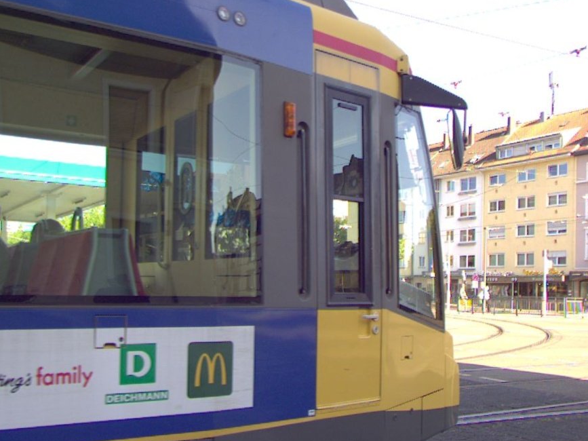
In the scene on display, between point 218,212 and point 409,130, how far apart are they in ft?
4.39

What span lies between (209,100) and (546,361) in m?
10.4

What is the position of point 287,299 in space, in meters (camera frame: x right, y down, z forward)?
(-0.04, 0.44, 3.83)

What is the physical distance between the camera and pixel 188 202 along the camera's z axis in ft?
11.0

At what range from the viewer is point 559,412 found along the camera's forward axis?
7393 millimetres

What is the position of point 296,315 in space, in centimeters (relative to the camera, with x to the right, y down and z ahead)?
(0, 52, 379)

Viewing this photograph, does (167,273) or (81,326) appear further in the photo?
(167,273)

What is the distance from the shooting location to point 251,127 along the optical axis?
12.2 ft

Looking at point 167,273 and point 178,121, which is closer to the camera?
point 178,121

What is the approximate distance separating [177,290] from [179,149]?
0.70m

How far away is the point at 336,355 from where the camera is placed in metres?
3.98

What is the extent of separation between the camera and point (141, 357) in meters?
3.09

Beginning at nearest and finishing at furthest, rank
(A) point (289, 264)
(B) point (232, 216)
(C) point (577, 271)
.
(B) point (232, 216) → (A) point (289, 264) → (C) point (577, 271)

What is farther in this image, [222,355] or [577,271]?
[577,271]

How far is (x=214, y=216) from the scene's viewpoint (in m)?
3.47

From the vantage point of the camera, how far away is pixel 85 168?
5.44 metres

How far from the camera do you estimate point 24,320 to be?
282cm

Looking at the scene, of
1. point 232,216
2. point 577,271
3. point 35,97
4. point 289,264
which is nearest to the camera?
point 232,216

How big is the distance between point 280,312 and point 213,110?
44.2 inches

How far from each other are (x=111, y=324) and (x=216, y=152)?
1.02 metres

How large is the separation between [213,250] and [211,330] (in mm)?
401

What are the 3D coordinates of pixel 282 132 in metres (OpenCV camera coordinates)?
(-0.07, -0.47, 3.82)

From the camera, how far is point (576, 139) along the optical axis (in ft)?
219
